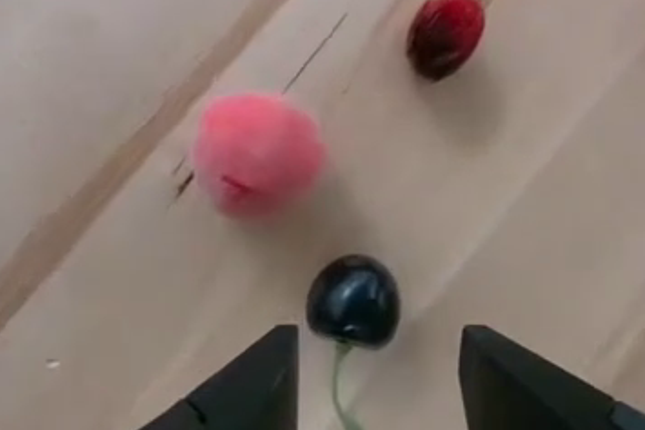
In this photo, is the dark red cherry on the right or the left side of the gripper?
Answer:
Right.
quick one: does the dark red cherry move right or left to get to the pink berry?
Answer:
Left.
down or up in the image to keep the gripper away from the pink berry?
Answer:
Down.
